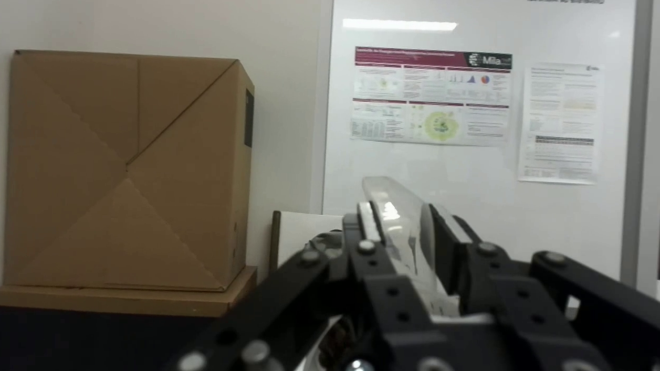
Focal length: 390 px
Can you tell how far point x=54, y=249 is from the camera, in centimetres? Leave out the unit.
101

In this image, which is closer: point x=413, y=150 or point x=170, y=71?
point x=170, y=71

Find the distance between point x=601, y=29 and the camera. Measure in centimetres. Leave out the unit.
143

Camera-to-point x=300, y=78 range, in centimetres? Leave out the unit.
138

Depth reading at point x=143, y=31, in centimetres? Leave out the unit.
132

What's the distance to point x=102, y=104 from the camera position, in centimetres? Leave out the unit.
102

